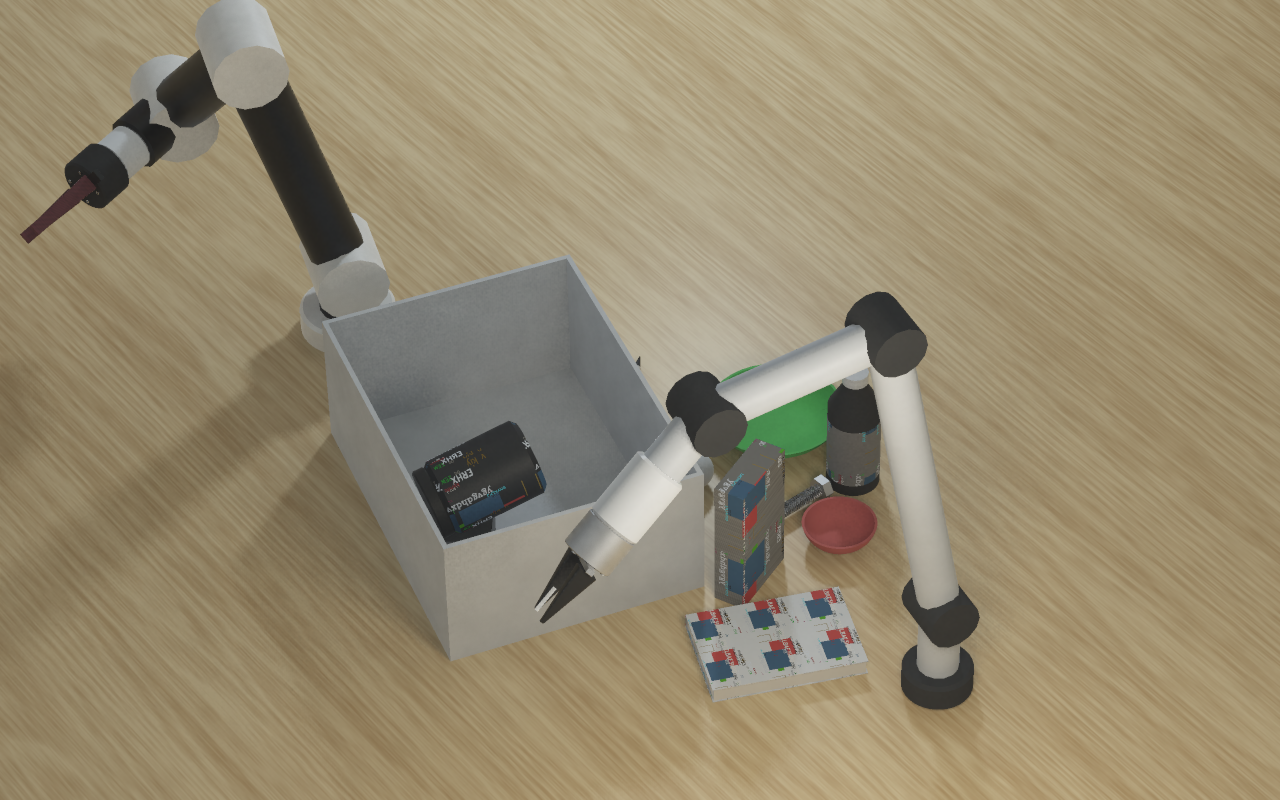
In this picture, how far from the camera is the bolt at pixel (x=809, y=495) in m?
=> about 4.88 metres
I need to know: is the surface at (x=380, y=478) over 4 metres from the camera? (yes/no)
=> yes
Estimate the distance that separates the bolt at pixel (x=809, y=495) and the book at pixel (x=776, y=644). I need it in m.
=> about 0.24 metres
